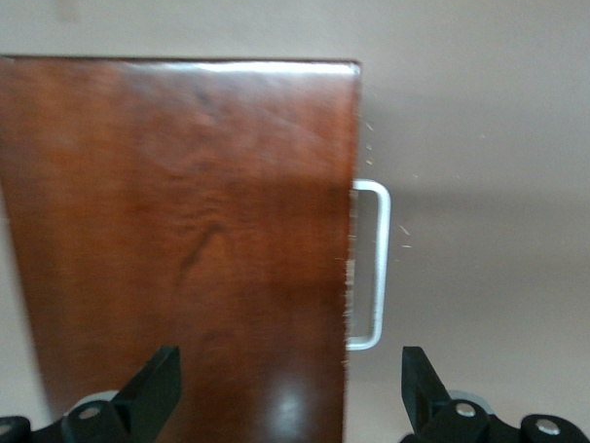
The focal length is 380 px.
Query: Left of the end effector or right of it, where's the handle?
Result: right
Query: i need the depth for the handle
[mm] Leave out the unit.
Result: 543
